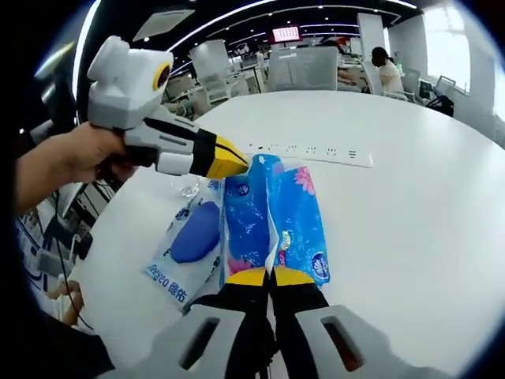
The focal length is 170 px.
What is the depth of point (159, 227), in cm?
27.5
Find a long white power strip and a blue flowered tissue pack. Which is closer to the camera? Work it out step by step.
Long white power strip: at (353, 157), depth ≈ 29.9 cm
Blue flowered tissue pack: at (292, 236), depth ≈ 14.3 cm
Comparison: 14.3 < 29.9
Closer: blue flowered tissue pack
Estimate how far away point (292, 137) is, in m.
0.40
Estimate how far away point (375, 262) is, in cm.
16.0
